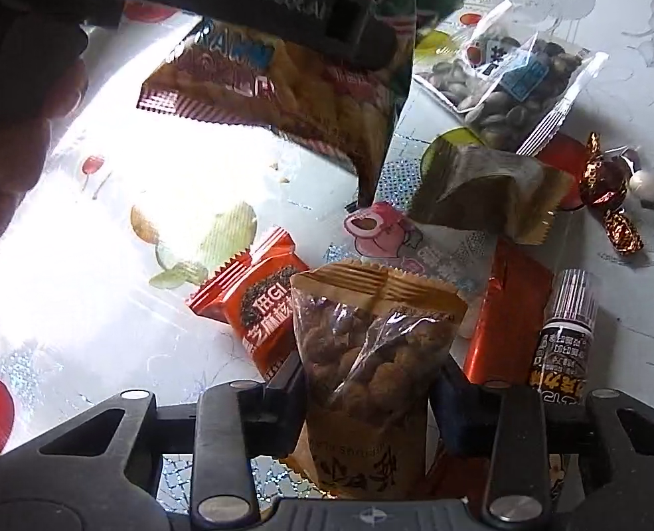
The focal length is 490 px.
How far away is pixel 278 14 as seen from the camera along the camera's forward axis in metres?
0.104

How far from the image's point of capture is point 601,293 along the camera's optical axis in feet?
0.638

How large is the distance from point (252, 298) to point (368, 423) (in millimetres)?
100

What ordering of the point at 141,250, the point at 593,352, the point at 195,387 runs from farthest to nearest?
the point at 141,250, the point at 195,387, the point at 593,352

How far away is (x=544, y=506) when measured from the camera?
0.055 metres

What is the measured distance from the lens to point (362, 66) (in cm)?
17.2

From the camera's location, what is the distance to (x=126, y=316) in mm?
235

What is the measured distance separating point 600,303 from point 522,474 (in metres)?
0.160

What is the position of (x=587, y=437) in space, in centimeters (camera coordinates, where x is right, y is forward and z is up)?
(4.7, 7.7, -3.2)

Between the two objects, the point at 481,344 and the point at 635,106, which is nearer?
the point at 481,344

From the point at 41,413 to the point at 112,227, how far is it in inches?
4.39

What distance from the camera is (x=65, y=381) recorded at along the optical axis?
0.223 meters

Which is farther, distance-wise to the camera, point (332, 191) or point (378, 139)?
point (332, 191)

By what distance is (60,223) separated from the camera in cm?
27.5

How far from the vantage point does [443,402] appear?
0.344 feet

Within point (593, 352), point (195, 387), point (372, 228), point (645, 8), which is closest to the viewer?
point (593, 352)

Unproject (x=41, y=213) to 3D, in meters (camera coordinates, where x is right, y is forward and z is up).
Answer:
(-0.188, 0.283, 0.031)

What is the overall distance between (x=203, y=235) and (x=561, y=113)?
0.194 m

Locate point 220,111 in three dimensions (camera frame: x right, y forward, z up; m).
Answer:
(-0.043, 0.184, 0.059)

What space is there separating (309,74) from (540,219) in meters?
0.110

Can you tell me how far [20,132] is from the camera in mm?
114

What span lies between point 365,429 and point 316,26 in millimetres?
99

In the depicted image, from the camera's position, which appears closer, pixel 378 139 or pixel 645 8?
pixel 378 139
